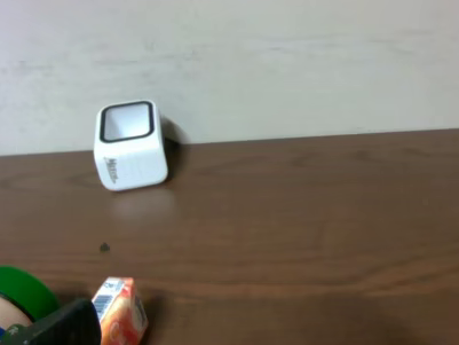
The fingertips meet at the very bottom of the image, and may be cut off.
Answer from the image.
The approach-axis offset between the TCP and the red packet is 12.9cm.
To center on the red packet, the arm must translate left.
